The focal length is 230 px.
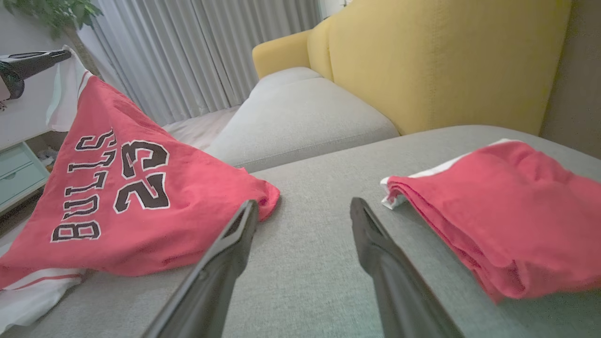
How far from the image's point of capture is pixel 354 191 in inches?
11.09

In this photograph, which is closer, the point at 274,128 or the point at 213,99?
the point at 274,128

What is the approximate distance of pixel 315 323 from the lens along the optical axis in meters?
0.163

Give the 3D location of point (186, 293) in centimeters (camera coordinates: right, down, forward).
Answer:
(-3.3, 3.0, 6.6)

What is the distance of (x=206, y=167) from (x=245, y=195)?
6.7 centimetres

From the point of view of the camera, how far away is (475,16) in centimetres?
39.9

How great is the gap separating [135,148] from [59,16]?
336.4 centimetres

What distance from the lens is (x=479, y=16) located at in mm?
398

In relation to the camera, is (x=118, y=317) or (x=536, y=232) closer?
(x=536, y=232)

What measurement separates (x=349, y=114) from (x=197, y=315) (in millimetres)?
652

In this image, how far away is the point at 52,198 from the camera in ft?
0.878

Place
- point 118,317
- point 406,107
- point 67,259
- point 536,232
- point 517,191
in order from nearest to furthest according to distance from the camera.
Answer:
point 536,232, point 517,191, point 118,317, point 67,259, point 406,107

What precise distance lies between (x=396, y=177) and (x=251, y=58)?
349.7 cm

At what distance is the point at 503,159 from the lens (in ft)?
0.691

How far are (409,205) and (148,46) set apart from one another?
3.951m

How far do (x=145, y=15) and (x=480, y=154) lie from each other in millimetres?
3990

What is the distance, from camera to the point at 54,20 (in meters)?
2.144

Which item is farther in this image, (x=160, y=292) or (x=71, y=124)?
(x=71, y=124)

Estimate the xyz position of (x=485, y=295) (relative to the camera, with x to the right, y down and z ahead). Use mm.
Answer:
(125, 73, 153)

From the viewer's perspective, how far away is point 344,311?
0.165 meters

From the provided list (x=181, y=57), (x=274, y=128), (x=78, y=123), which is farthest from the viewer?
(x=181, y=57)

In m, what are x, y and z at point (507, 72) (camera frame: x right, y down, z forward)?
(0.414, -0.231, 0.446)

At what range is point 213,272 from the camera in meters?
0.071
